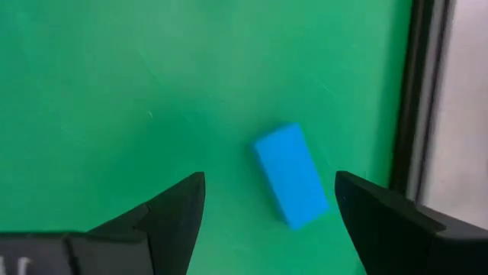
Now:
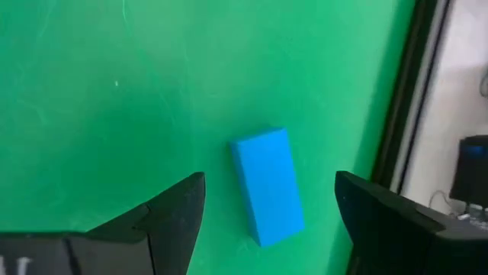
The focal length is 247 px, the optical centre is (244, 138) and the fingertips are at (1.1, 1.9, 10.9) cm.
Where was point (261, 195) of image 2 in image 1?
[283, 186]
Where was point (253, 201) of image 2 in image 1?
[276, 192]
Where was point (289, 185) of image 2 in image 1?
[308, 175]
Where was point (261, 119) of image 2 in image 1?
[278, 120]
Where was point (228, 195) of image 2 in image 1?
[253, 188]
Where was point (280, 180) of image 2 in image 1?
[299, 172]
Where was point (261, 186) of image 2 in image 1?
[281, 179]
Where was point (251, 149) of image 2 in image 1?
[269, 148]
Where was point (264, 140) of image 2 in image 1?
[281, 139]
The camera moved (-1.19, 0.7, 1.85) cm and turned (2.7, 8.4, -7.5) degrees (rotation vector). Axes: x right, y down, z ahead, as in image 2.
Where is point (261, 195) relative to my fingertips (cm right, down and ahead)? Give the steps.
In image 1: (283, 186)
Lens distortion: small
Without the rotation = (283, 186) rotated by (-2.7, -8.4, 7.5) degrees = (239, 200)
Shift in x = 239 − 261 = -22 px
Pixels from centre = 239 − 244 = -5 px
Depth = (focal length × move right − pixels from centre × move ahead) ÷ shift = (247 × (-1.19) − (-5) × 1.85) ÷ (-22) = (-293.93 − (-9.25)) ÷ (-22) = -284.68 ÷ (-22) = 12.9 cm
Right of the camera = (x − centre x) × depth ÷ focal length = (261 − 244) × 12.9 ÷ 247 = 0.9 cm
Down from the camera = (y − centre y) × depth ÷ focal length = (195 − 138) × 12.9 ÷ 247 = 3.0 cm
Offset = (right, down, depth) − fingertips = (0.9, 3.0, 12.9) − (1.1, 1.9, 10.9) = (-0.2, 1.1, 2.0) cm
Between the fingers? no
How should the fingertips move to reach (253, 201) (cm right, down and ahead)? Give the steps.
In image 1: (276, 192)
Lens distortion: small
Without the rotation = (276, 192) rotated by (-2.7, -8.4, 7.5) degrees = (232, 205)
Shift in x = 232 − 253 = -21 px
Pixels from centre = 232 − 244 = -12 px
Depth = (focal length × move right − pixels from centre × move ahead) ÷ shift = (247 × (-1.19) − (-12) × 1.85) ÷ (-21) = (-293.93 − (-22.2)) ÷ (-21) = -271.73 ÷ (-21) = 12.9 cm
Right of the camera = (x − centre x) × depth ÷ focal length = (253 − 244) × 12.9 ÷ 247 = 0.5 cm
Down from the camera = (y − centre y) × depth ÷ focal length = (201 − 138) × 12.9 ÷ 247 = 3.3 cm
Offset = (right, down, depth) − fingertips = (0.5, 3.3, 12.9) − (1.1, 1.9, 10.9) = (-0.6, 1.4, 2.0) cm
Between the fingers? no
